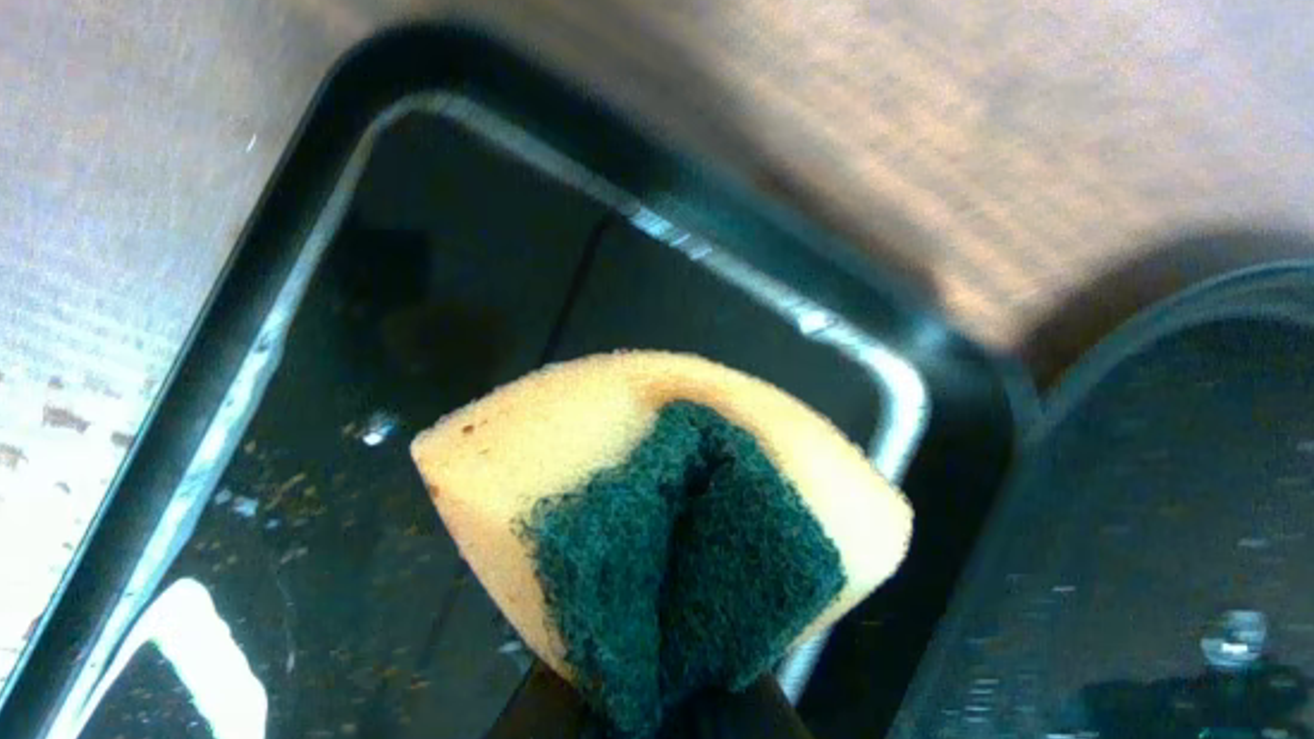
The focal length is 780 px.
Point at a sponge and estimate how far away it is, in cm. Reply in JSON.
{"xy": [679, 524], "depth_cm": 7.7}
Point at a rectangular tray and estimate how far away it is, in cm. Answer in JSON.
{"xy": [488, 237], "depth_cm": 18.9}
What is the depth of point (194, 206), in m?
0.17
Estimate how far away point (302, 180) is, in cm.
16.0
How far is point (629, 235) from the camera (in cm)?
20.1
